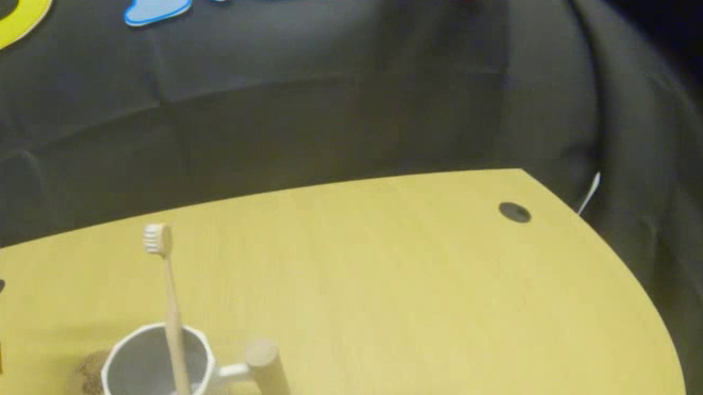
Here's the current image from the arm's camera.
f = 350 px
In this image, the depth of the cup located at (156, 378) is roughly 7.3 inches.
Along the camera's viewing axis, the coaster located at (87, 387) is 7.6 inches out.
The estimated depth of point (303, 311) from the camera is 12.5 inches.
